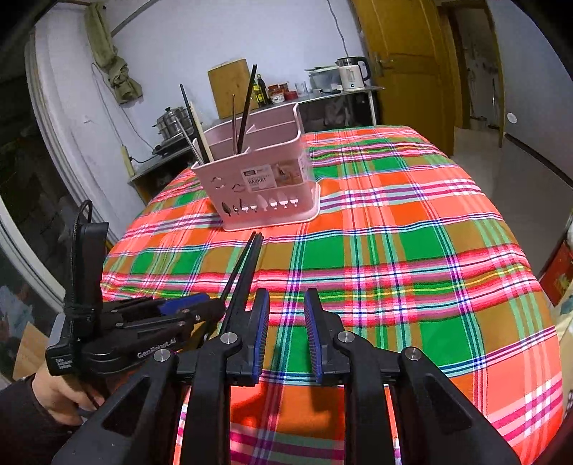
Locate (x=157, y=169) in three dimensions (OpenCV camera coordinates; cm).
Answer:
(-95.9, -52.9, 140.2)

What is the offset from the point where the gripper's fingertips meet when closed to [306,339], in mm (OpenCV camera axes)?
(18, 48, 43)

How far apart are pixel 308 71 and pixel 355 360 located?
1.82m

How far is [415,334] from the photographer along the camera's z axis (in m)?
0.14

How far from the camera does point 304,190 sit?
267 millimetres

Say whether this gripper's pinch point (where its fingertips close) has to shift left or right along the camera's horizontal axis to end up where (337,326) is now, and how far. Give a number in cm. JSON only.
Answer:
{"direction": "right", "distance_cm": 2.2}

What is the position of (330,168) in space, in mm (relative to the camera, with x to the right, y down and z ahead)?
(82, -128, 376)

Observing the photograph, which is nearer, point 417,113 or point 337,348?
point 337,348

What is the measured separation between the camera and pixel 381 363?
66mm

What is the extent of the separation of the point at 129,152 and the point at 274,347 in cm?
173.4

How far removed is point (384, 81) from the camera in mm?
1138

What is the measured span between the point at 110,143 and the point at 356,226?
5.363 feet

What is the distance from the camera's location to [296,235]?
0.896 feet

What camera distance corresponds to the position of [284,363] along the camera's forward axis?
0.16m

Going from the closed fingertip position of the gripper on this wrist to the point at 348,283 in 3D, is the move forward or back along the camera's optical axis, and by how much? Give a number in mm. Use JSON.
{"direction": "forward", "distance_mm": 72}

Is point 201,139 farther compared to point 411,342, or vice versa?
point 201,139

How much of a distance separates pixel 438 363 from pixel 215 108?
6.226 feet

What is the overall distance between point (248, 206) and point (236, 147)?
8.8cm

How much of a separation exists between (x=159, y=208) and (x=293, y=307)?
0.44 meters

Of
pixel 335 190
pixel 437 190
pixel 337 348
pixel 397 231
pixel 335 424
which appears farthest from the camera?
pixel 335 190

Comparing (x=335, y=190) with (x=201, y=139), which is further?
(x=335, y=190)

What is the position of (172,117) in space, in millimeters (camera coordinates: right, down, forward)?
(-764, -833, 1195)

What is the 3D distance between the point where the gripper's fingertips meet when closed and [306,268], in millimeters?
104

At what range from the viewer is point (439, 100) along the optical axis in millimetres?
1221

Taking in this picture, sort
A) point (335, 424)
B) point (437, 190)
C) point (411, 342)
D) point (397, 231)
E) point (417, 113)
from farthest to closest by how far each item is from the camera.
point (417, 113) → point (437, 190) → point (397, 231) → point (411, 342) → point (335, 424)

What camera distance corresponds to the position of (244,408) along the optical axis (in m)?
0.14

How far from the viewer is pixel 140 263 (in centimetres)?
33.3
